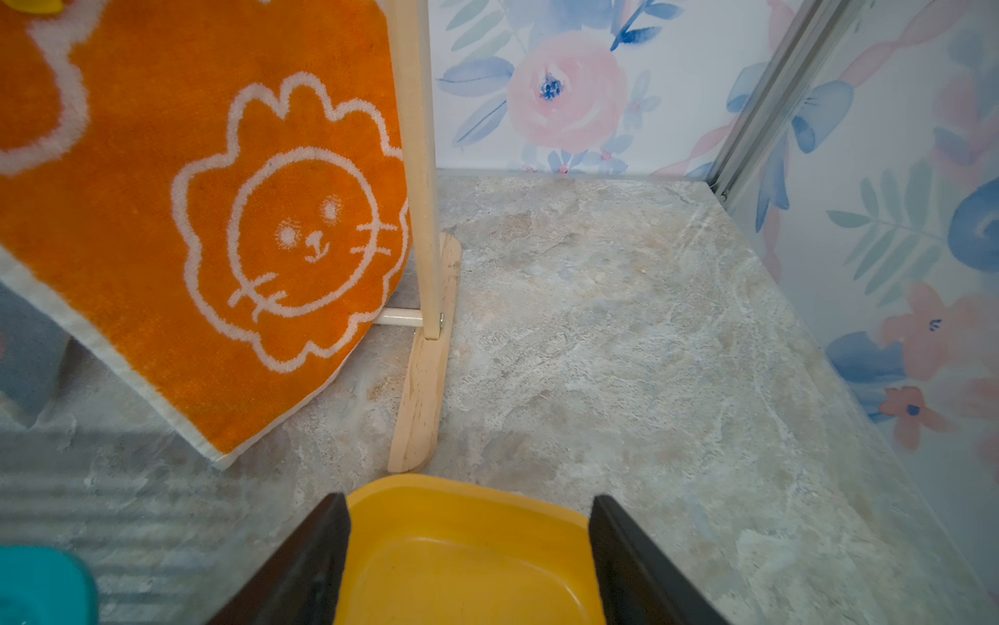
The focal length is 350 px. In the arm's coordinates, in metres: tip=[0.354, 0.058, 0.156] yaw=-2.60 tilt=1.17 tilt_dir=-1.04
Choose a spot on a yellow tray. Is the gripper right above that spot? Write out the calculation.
Yellow tray: pixel (459, 552)
Spot straight below the gripper: (472, 578)
Gap right in the picture ≈ -0.008 m
Gap up in the picture ≈ 0.012 m
Picture right, in the arm's axes = (cos(yaw), sin(yaw)) = (cos(-2.60), sin(-2.60)) = (-0.857, -0.516)
Picture up, in the arm's axes = (-sin(yaw), cos(yaw)) = (0.516, -0.857)
Move = gap right × picture right + gap up × picture up = -0.008 × (-0.857, -0.516) + 0.012 × (0.516, -0.857) = (0.013, -0.006) m
Goal = tip + move = (0.354, 0.058) + (0.013, -0.006) = (0.367, 0.052) m
Length of the move = √(0.013² + (-0.006)²) = 0.014 m
Lined up (within 0.02 m)? 0.014 < 0.02, so yes
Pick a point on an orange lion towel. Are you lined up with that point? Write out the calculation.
Orange lion towel: pixel (206, 222)
Spot straight below the gripper: (472, 578)
Gap right in the picture ≈ -0.126 m
Gap up in the picture ≈ 0.109 m
Picture right, in the arm's axes = (cos(yaw), sin(yaw)) = (cos(-2.60), sin(-2.60)) = (-0.857, -0.516)
Picture up, in the arm's axes = (-sin(yaw), cos(yaw)) = (0.516, -0.857)
Move = gap right × picture right + gap up × picture up = -0.126 × (-0.857, -0.516) + 0.109 × (0.516, -0.857) = (0.164, -0.028) m
Goal = tip + move = (0.354, 0.058) + (0.164, -0.028) = (0.518, 0.030) m
Length of the move = √(0.164² + (-0.028)²) = 0.166 m
Lined up (within 0.02 m)? 0.166 ≥ 0.02, so no
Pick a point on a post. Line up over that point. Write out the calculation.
Post: pixel (407, 57)
Spot straight below the gripper: (472, 578)
Gap right in the picture ≈ -0.033 m
Gap up in the picture ≈ 0.149 m
Picture right, in the arm's axes = (cos(yaw), sin(yaw)) = (cos(-2.60), sin(-2.60)) = (-0.857, -0.516)
Picture up, in the arm's axes = (-sin(yaw), cos(yaw)) = (0.516, -0.857)
Move = gap right × picture right + gap up × picture up = -0.033 × (-0.857, -0.516) + 0.149 × (0.516, -0.857) = (0.105, -0.111) m
Goal = tip + move = (0.354, 0.058) + (0.105, -0.111) = (0.459, -0.053) m
Length of the move = √(0.105² + (-0.111)²) = 0.153 m
Lined up to begin with (within 0.02 m)? 0.153 ≥ 0.02, so no
